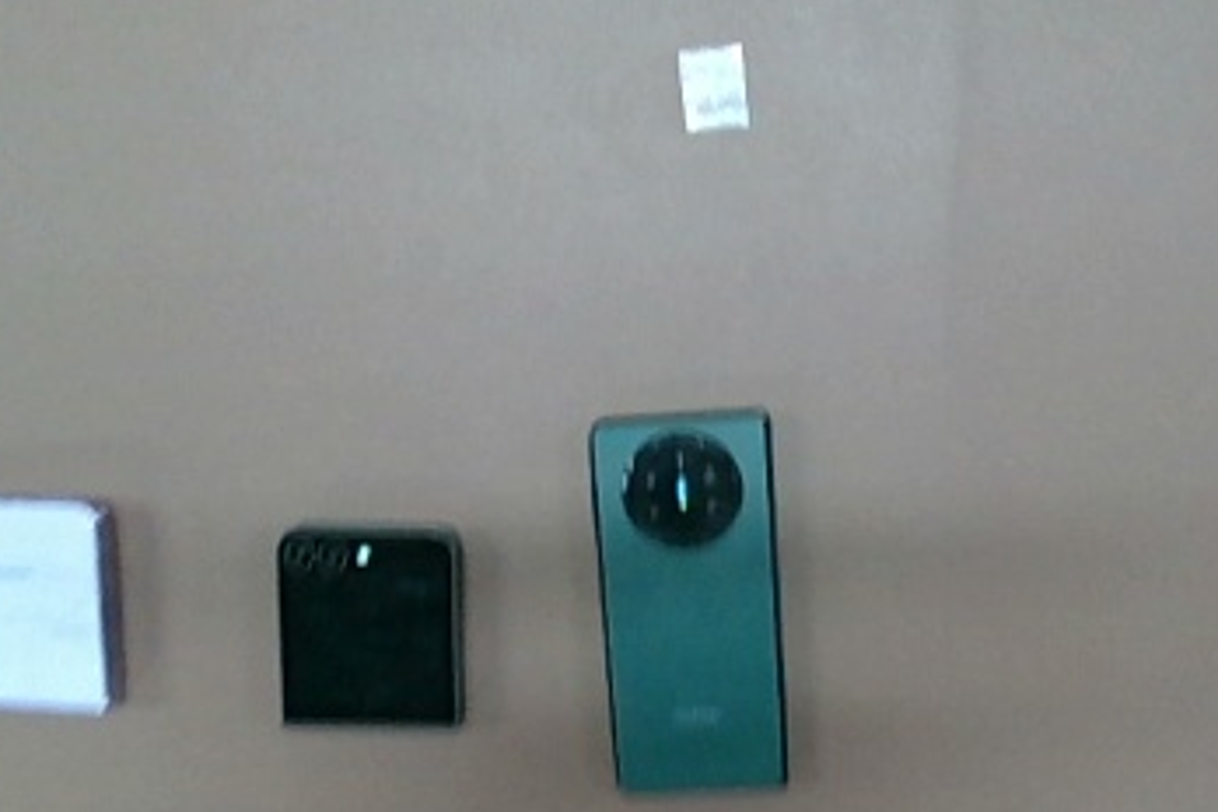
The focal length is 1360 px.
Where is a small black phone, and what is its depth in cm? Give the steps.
Position in the image: (369, 596)
Edge pixels: (369, 526), (369, 722)
Size in the image = 722 − 526 = 196 px
Physical size ≈ 8.1 cm
Depth = focal length × physical size ÷ size in the image = 1360 × 8.1 ÷ 196 = 56.2 cm
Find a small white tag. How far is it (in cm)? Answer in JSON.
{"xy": [712, 71], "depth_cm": 51.7}
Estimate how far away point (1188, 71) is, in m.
0.516
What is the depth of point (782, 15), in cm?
51.3
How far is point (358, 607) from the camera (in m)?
0.547
